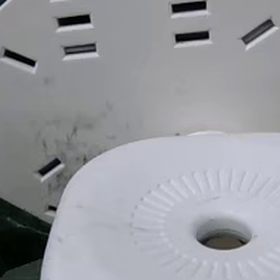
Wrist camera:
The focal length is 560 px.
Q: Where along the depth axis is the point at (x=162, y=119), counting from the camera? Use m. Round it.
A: 0.12 m
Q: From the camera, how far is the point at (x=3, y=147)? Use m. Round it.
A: 0.14 m
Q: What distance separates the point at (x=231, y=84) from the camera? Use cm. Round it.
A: 12 cm
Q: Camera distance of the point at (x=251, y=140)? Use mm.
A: 104 mm
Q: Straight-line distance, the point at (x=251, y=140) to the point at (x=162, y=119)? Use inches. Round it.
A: 1 in
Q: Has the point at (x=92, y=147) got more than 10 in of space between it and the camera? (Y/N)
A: N
